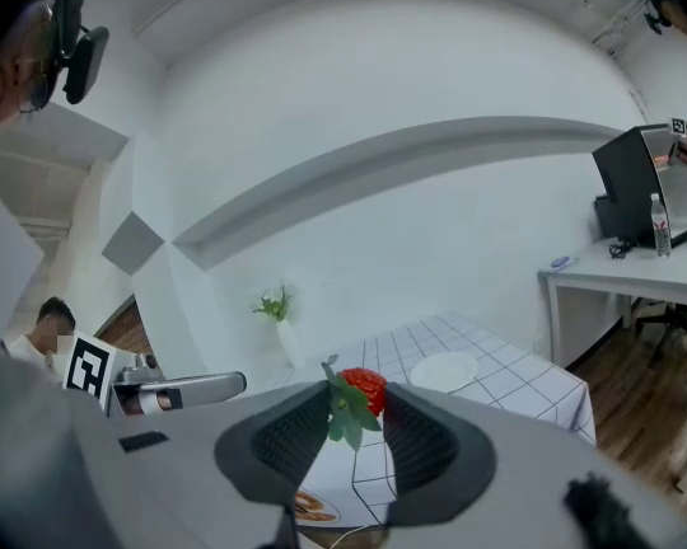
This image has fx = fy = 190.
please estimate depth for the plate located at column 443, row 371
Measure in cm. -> Maybe 36.5 centimeters.
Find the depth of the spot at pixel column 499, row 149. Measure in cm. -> 68.6 centimeters.
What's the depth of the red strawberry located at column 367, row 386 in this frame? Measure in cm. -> I'd estimate 10.0 centimeters.
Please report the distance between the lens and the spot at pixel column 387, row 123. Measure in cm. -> 60.3 centimeters.
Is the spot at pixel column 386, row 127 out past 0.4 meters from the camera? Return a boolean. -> True
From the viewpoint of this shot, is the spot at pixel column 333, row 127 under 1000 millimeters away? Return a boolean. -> True
